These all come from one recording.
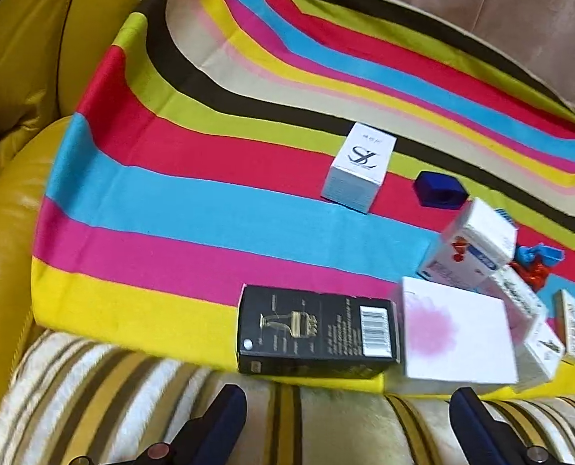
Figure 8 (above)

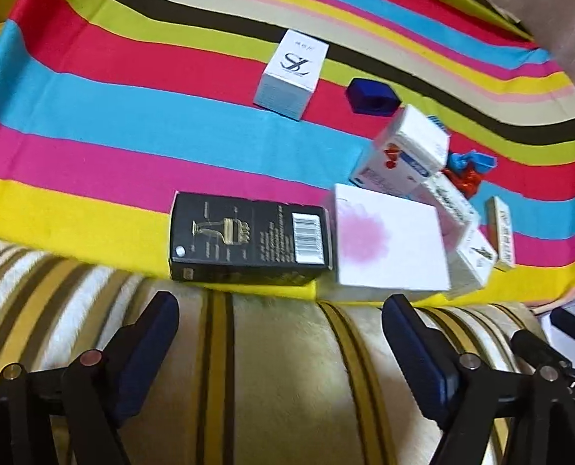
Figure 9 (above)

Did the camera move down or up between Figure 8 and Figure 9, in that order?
Down.
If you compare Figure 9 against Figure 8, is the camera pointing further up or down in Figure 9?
Down.
